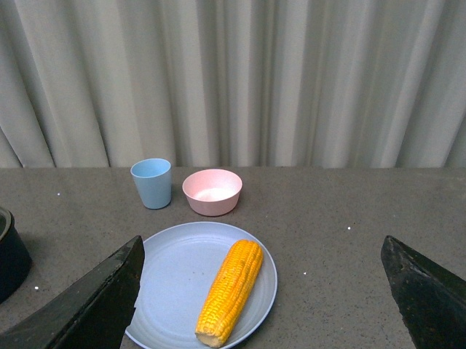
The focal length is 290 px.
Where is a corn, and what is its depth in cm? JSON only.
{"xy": [235, 279], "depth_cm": 37.1}
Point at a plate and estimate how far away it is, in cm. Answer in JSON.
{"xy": [185, 254], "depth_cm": 46.5}
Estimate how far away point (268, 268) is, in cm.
41.7
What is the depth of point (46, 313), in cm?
6.5
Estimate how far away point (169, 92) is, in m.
0.674
